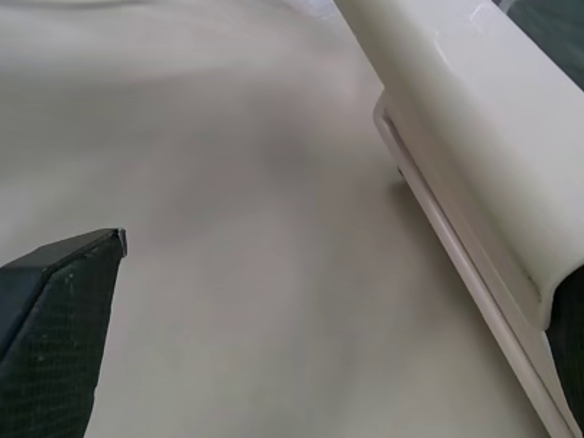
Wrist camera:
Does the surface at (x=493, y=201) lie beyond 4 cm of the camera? yes
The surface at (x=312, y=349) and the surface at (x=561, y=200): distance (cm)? about 15.3 cm
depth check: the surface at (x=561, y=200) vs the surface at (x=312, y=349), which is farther the surface at (x=312, y=349)
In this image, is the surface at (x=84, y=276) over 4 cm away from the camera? yes
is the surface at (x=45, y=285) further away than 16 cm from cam no
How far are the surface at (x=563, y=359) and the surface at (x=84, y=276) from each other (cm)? about 7.1 cm
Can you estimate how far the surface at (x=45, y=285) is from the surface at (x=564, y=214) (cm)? about 7.2 cm
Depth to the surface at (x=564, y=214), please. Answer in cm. about 8.2 cm
